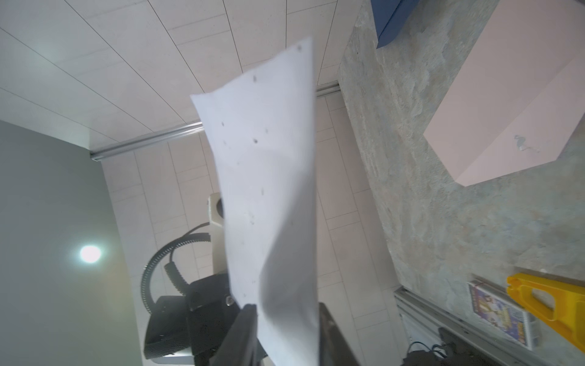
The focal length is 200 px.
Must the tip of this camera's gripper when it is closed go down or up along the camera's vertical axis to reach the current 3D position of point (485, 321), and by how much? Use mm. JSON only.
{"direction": "down", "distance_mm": 155}

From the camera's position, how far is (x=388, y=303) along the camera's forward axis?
737mm

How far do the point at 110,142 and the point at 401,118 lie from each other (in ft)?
3.14

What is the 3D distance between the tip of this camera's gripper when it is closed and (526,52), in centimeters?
37.3

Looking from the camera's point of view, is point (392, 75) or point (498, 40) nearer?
point (498, 40)

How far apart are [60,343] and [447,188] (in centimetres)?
97.8

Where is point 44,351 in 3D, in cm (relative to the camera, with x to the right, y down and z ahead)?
(-58.2, 35.6, 49.6)

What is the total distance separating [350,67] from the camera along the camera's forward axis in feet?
2.09

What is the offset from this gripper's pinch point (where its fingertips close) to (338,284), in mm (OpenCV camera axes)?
(203, 258, 653)

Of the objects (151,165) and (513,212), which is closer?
(513,212)

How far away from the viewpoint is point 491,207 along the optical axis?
31.8cm

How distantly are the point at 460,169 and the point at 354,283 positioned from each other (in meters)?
0.53

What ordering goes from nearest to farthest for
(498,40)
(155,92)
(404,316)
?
(498,40), (155,92), (404,316)

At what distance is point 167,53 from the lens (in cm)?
48.8

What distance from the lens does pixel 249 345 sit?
7.7cm

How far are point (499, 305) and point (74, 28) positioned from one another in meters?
0.87

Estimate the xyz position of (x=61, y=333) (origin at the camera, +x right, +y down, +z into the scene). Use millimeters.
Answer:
(-585, 342, 536)

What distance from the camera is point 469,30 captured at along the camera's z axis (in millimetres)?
288

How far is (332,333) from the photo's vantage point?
0.237ft

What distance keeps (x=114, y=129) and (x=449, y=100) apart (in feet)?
3.04

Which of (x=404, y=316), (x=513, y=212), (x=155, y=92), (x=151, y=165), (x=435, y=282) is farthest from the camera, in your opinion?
(x=151, y=165)

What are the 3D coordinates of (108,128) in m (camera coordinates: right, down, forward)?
(-0.584, -0.206, 0.685)

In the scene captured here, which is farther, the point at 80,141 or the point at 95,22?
the point at 80,141

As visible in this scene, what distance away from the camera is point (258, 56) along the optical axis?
22.72 inches

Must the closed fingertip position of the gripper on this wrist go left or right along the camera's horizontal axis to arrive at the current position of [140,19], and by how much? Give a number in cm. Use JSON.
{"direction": "left", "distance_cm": 28.2}

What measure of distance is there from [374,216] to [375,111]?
1.187ft

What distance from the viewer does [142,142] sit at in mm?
785
